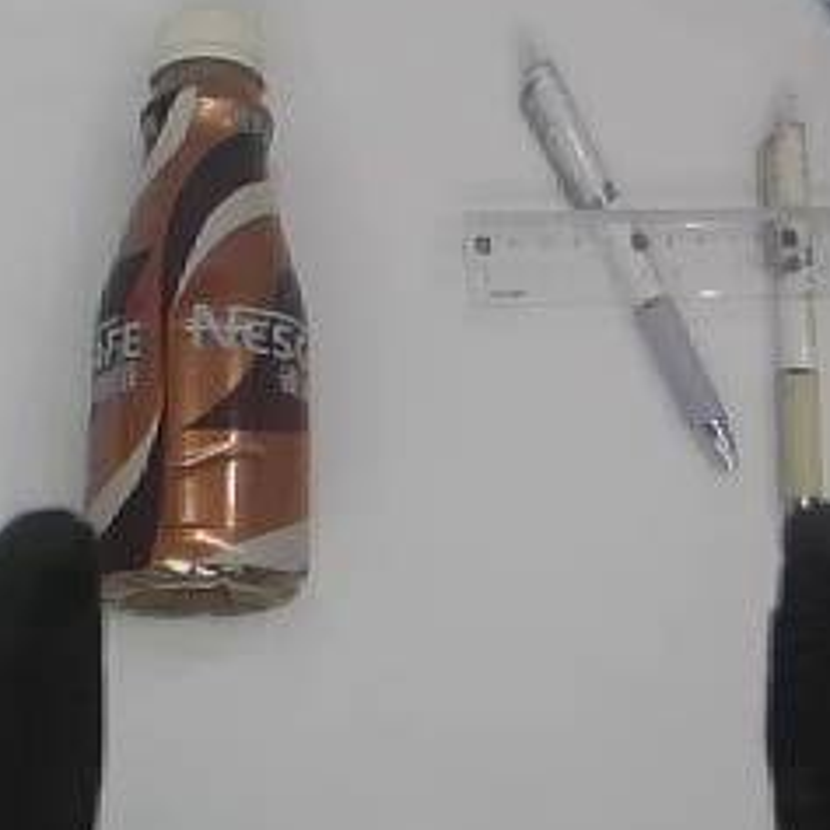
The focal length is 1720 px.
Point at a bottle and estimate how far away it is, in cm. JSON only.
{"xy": [201, 443], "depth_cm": 42.2}
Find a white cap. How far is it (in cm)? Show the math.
Location: (208, 33)
Endpoints: (155, 42), (260, 42)
Span in pixels = 260 - 155 = 105 px
Real span ~ 2.9 cm
Depth = focal length * real span / span in pixels = 1720 * 2.9 / 105 = 47.5 cm
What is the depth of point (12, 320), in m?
0.479
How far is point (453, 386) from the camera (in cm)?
50.2
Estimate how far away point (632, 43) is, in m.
0.560
